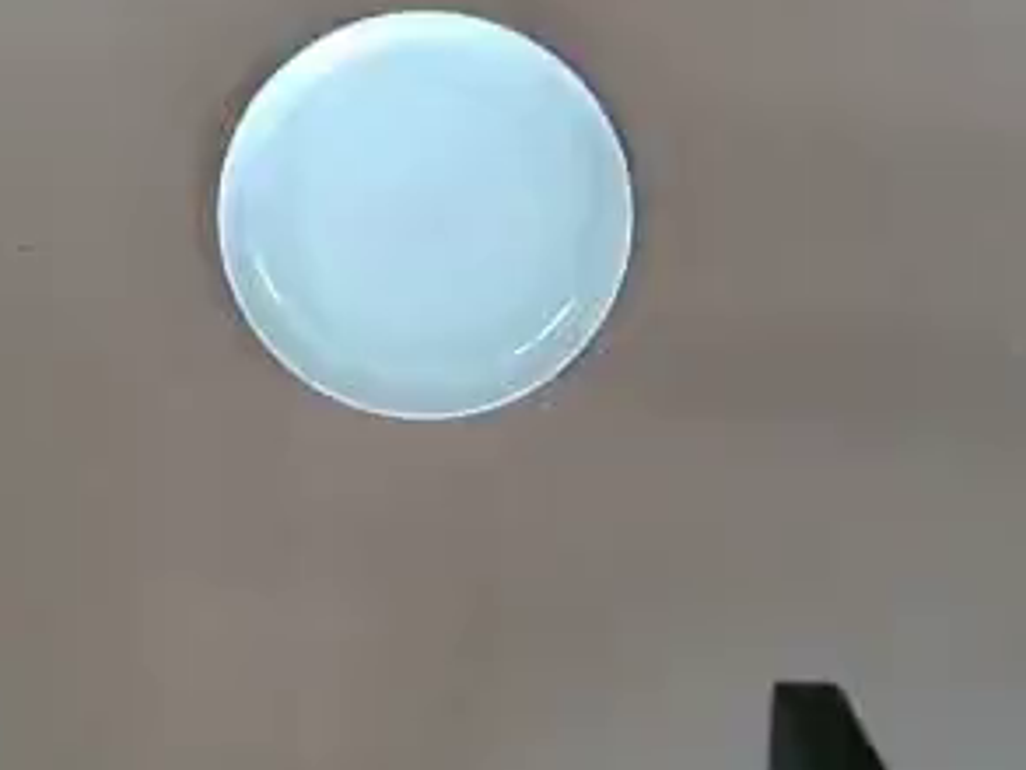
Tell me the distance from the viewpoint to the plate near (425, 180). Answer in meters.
It's roughly 0.616 meters from the lens.

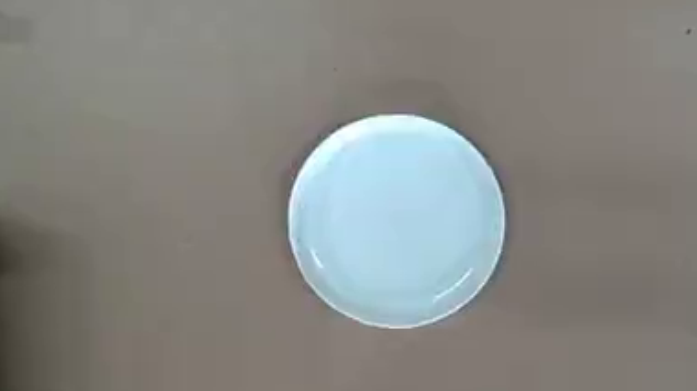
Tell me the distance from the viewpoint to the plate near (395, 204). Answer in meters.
It's roughly 0.616 meters from the lens.

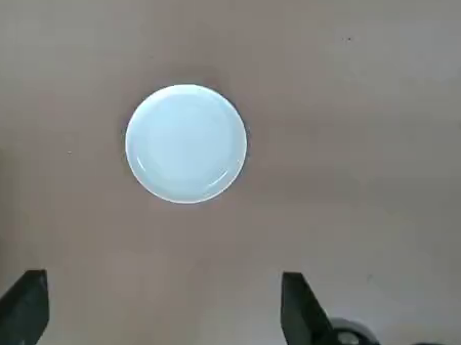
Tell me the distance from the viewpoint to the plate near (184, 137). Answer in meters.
It's roughly 0.618 meters from the lens.

